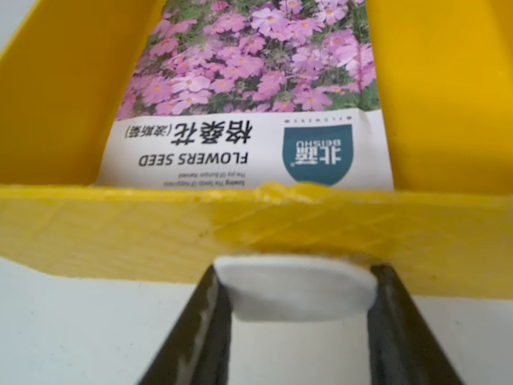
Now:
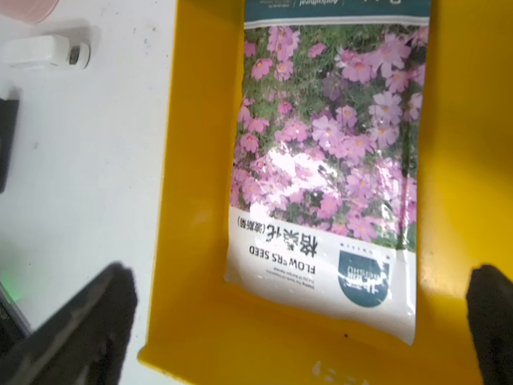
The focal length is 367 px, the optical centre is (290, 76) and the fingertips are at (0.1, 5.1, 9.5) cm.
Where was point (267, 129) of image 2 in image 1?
[194, 26]
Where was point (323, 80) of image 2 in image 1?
out of view
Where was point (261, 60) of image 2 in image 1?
out of view
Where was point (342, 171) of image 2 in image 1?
[286, 52]
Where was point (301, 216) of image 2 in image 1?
[229, 104]
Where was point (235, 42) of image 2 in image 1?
out of view
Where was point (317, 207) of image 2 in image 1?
[254, 91]
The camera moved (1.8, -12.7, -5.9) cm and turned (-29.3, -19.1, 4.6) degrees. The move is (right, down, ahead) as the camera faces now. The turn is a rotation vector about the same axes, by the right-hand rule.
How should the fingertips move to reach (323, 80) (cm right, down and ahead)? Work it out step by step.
Match in image 1: out of view, so can't triangulate
Depth: about 19.5 cm
Right of the camera = (x - centre x) * depth / focal length = (323 - 290) * 19.5 / 367 = 1.8 cm
Down from the camera = (y - centre y) * depth / focal length = (80 - 76) * 19.5 / 367 = 0.2 cm
From the fingertips = (right, down, depth) - fingertips = (1.8, 0.2, 19.5) - (0.1, 5.1, 9.5) = (1.7, -4.9, 10.0) cm
Between the fingers? no
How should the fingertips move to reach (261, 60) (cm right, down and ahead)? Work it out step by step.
Match in image 1: out of view, so can't triangulate
Depth: about 21.3 cm
Right of the camera = (x - centre x) * depth / focal length = (261 - 290) * 21.3 / 367 = -1.7 cm
Down from the camera = (y - centre y) * depth / focal length = (60 - 76) * 21.3 / 367 = -0.9 cm
From the fingertips = (right, down, depth) - fingertips = (-1.7, -0.9, 21.3) - (0.1, 5.1, 9.5) = (-1.8, -6.0, 11.8) cm
Between the fingers? no
